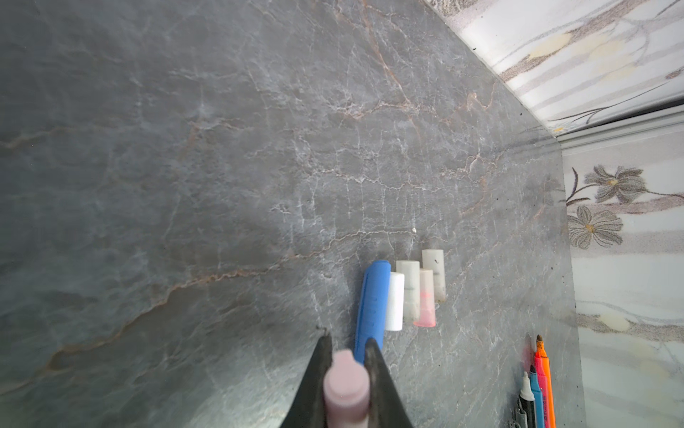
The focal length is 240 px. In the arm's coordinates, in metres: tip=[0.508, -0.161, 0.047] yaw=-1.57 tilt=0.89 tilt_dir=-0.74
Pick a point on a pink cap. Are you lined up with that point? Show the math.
Pink cap: at (346, 389)
Spot straight below the gripper: (305, 328)
Error right in the image ≈ -0.017 m, ignoring height (the point only appears right of the landing spot because of the viewpoint)
Error up in the image ≈ 0.000 m
Image right, in the arm's axes = (cos(yaw), sin(yaw)) = (cos(-1.57), sin(-1.57)) = (0.001, -1.000)
Image up, in the arm's axes = (-sin(yaw), cos(yaw)) = (1.000, 0.001)
Move = error right × image right + error up × image up = -0.017 × (0.001, -1.000) + 0.000 × (1.000, 0.001) = (0.000, 0.017) m
New position = tip + move = (0.508, -0.161) + (0.000, 0.017) = (0.508, -0.144) m
Length of the move = √(0.000² + 0.017²) = 0.017 m
Lined up (within 0.02 m)? 0.017 < 0.02, so yes
